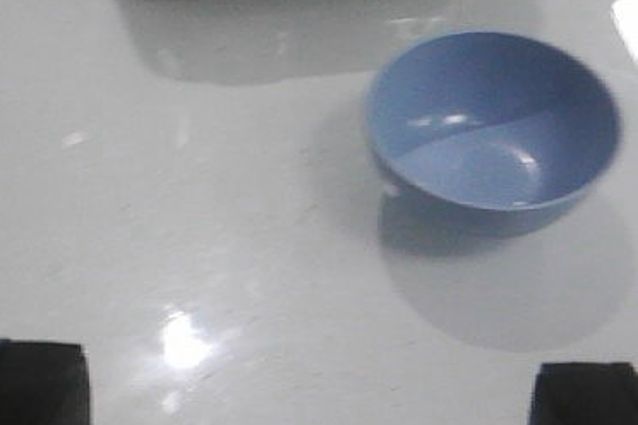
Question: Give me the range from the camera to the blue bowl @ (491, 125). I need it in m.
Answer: 0.500 m

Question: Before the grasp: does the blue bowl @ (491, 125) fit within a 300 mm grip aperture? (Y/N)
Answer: Y

